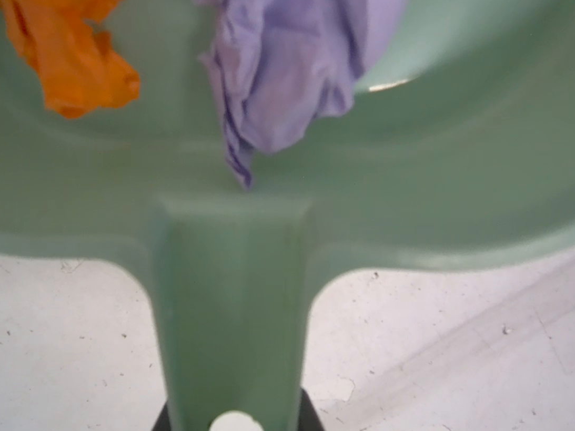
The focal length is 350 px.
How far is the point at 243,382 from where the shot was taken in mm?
67

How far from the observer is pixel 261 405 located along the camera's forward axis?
0.068m

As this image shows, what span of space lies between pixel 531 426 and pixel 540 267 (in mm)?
83

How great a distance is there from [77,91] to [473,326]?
15.4 cm

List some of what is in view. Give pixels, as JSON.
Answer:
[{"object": "lilac wad", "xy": [269, 106]}, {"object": "paper scraps", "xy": [290, 35]}, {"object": "pale green dustpan", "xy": [510, 160]}]

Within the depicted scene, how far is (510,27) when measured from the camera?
7.0 cm

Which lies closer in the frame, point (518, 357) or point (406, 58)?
point (406, 58)

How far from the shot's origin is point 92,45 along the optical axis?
59 mm

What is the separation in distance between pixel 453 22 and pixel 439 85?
0.011 metres

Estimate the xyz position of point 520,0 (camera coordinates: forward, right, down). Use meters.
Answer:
(0.068, 0.040, -0.036)

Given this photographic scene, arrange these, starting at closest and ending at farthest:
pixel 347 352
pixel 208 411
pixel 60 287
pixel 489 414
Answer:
pixel 208 411, pixel 60 287, pixel 347 352, pixel 489 414

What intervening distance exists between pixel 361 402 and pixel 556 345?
7.9 centimetres

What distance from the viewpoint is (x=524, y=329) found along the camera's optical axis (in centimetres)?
15.1

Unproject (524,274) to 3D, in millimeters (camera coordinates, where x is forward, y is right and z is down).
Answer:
(140, 83, 20)

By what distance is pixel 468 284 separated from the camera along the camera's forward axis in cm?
14.1

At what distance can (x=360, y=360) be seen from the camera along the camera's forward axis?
0.507 feet

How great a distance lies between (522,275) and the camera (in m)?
0.140

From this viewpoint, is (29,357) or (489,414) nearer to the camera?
(29,357)
